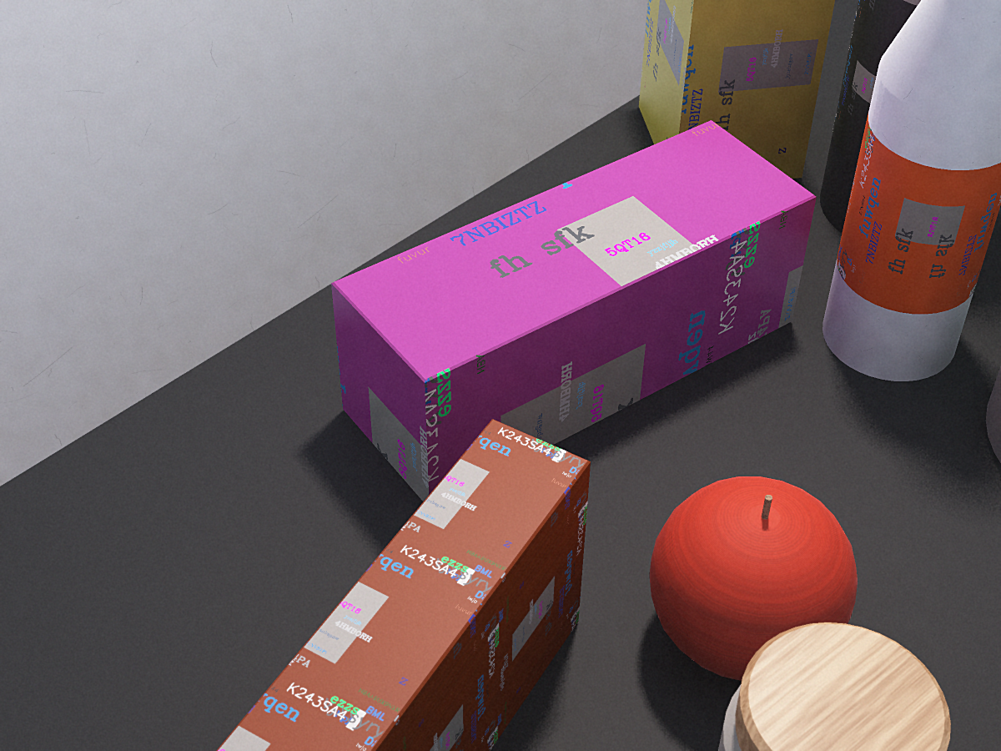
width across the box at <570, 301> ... 9.8 centimetres.
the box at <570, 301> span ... 21.9 centimetres.
